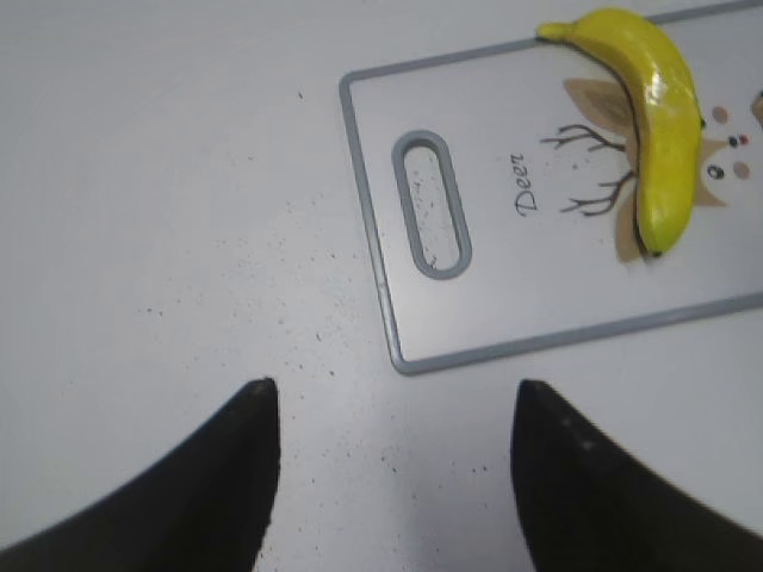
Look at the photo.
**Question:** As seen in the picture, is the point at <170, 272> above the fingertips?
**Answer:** Yes.

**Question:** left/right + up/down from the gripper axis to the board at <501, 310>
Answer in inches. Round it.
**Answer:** Move 3 in right and 3 in down.

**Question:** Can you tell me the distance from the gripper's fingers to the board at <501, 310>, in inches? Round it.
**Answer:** The gap is 10 in.

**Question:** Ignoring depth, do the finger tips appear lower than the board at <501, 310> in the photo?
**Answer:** Yes.

